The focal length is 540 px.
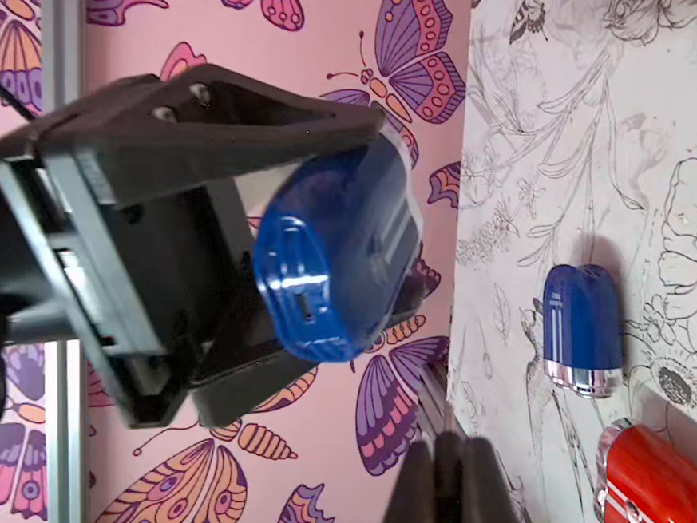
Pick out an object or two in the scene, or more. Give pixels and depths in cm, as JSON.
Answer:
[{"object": "blue shaver", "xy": [337, 251], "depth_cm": 14.7}]

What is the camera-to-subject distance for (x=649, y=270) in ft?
0.92

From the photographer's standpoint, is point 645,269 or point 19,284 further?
point 645,269

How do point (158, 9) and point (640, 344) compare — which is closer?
point (640, 344)

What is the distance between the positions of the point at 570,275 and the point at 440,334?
412mm

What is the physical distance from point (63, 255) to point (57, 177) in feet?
0.09

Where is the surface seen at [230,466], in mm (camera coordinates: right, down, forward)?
(-129, 218, 720)

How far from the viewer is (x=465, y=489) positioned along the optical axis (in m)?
0.09

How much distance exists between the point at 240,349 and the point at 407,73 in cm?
49.0

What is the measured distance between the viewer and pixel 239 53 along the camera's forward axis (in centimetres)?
58.8

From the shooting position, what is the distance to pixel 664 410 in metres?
0.28

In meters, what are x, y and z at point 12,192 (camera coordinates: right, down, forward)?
(-0.093, -0.020, 0.172)

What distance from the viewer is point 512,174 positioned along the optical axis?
0.44 meters

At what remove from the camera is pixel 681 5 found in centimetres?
23.6

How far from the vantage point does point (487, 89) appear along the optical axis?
483 millimetres

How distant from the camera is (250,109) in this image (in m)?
0.20

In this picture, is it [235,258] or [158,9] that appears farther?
[158,9]

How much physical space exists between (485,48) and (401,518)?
0.48 m
